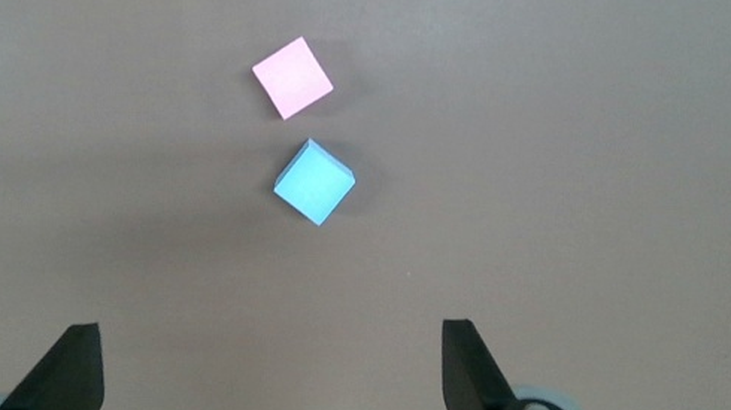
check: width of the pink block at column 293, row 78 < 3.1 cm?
nope
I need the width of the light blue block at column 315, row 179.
The light blue block at column 315, row 179: about 6.4 cm.
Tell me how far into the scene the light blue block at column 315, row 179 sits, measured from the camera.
It's 58.8 cm away.
